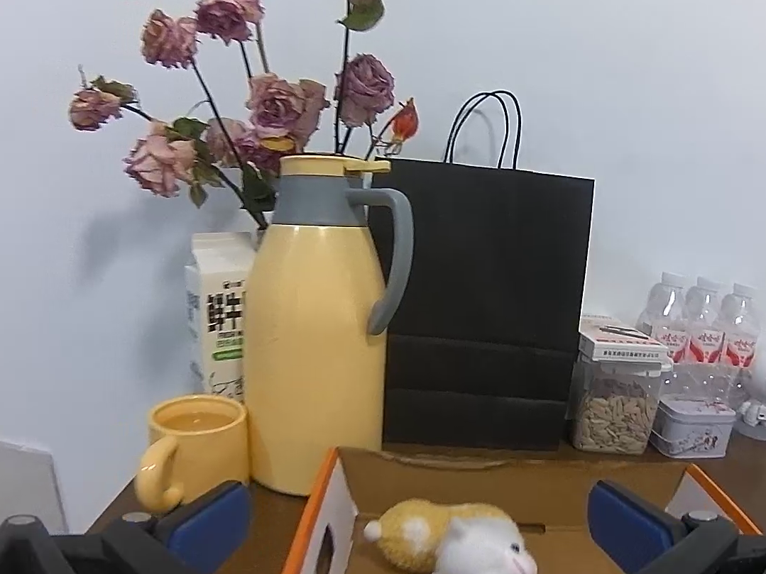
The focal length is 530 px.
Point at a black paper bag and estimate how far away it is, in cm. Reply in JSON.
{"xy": [485, 323], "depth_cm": 59.9}
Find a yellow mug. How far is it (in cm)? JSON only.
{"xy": [197, 435], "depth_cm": 42.3}
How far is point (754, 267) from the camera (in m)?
0.69
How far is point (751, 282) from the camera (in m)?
0.70
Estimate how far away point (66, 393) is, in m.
0.73
